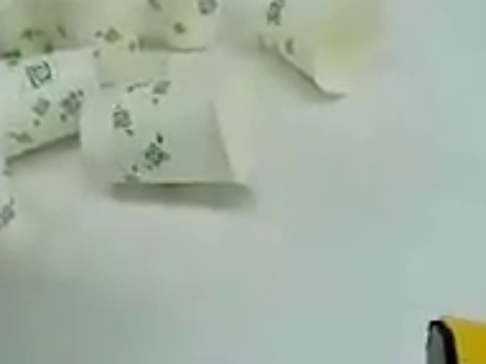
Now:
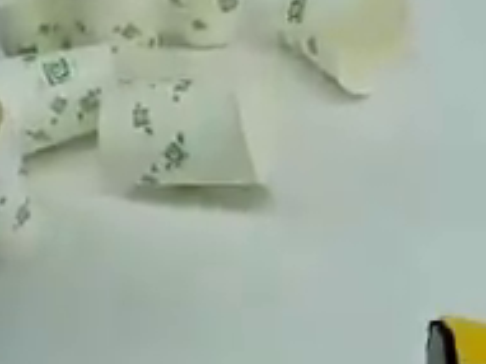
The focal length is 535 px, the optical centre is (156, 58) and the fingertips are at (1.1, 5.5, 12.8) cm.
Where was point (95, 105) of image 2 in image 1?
[77, 107]
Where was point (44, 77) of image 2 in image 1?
[27, 80]
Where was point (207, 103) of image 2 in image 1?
[185, 105]
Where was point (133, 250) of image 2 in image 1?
[117, 249]
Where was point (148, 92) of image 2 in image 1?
[128, 95]
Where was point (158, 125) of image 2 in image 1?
[138, 126]
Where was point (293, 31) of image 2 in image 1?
[272, 33]
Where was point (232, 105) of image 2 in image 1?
[210, 107]
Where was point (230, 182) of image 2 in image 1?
[211, 180]
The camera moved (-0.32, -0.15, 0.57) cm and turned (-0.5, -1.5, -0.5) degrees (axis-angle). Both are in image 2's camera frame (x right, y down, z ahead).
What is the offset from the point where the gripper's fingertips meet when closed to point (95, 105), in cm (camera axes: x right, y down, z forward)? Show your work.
Same point in image 1: (77, 107)
Lens distortion: small
Corrected for the turn = (77, 107) rotated by (0.5, 1.5, 0.5) degrees = (91, 102)
Shift in x = 91 - 95 = -4 px, too small to triangulate
Estimated depth ≈ 33.3 cm
Right of the camera = (x - centre x) * depth / focal length = (95 - 156) * 33.3 / 535 = -3.8 cm
Down from the camera = (y - centre y) * depth / focal length = (105 - 58) * 33.3 / 535 = 2.9 cm
Offset = (right, down, depth) - fingertips = (-3.8, 2.9, 33.3) - (1.1, 5.5, 12.8) = (-4.9, -2.6, 20.5) cm
If I closed now, would that point be between the fingertips? no
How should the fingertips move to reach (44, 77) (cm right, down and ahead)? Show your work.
Same point in image 1: (27, 80)
Lens distortion: small
Corrected for the turn = (27, 80) rotated by (0.5, 1.5, 0.5) degrees = (42, 74)
Shift in y = 74 - 77 = -3 px, too small to triangulate
Estimated depth ≈ 32.6 cm
Right of the camera = (x - centre x) * depth / focal length = (44 - 156) * 32.6 / 535 = -6.8 cm
Down from the camera = (y - centre y) * depth / focal length = (77 - 58) * 32.6 / 535 = 1.2 cm
Offset = (right, down, depth) - fingertips = (-6.8, 1.2, 32.6) - (1.1, 5.5, 12.8) = (-7.9, -4.3, 19.8) cm
If I closed now, would that point be between the fingertips? no
